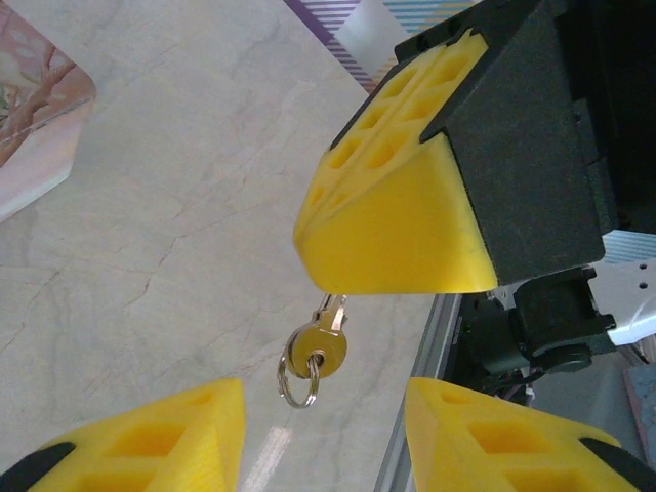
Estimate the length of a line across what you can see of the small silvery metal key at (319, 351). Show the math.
Actual size: about 1.4 cm
Edges: (293, 332), (339, 366)
Size in the image = sqrt((339 - 293)^2 + (366 - 332)^2) = 57 px
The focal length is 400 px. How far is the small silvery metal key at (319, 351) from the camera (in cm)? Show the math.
Depth = focal length * actual size / size in the image = 400 * 1.4 / 57 = 9.8 cm
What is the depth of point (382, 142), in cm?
8.8
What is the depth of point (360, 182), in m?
0.084
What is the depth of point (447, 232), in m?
0.077
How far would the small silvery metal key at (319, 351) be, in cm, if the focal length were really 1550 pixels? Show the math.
Depth = focal length * actual size / size in the image = 1550 * 1.4 / 57 = 38.1 cm
